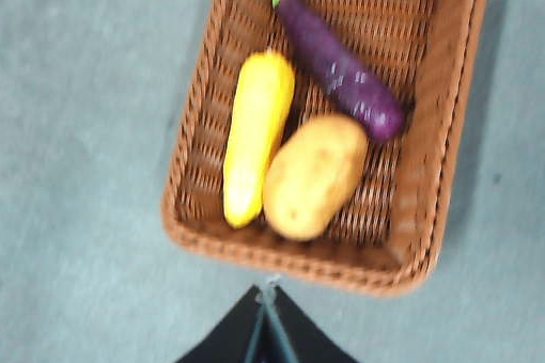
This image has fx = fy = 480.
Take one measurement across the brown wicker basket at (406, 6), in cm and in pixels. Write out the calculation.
Physical size ≈ 19.3 cm
Opposite edges: (193, 74), (462, 126)
Apparent size = √((462 - 193)² + (126 - 74)²) = 274 px
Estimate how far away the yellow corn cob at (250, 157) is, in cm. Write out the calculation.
Physical size ≈ 13.4 cm
Opposite edges: (237, 226), (272, 51)
Apparent size = √((272 - 237)² + (226 - 51)²) = 178 px
Depth = focal length · physical size / apparent size = 480 · 13.4 / 178 = 36.1 cm
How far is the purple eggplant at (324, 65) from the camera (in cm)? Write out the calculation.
Physical size ≈ 2.9 cm
Opposite edges: (313, 75), (344, 47)
Apparent size = √((344 - 313)² + (75 - 47)²) = 42 px
Depth = focal length · physical size / apparent size = 480 · 2.9 / 42 = 33.1 cm
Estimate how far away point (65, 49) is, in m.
0.461
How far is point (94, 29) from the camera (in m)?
0.459
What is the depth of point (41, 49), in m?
0.467
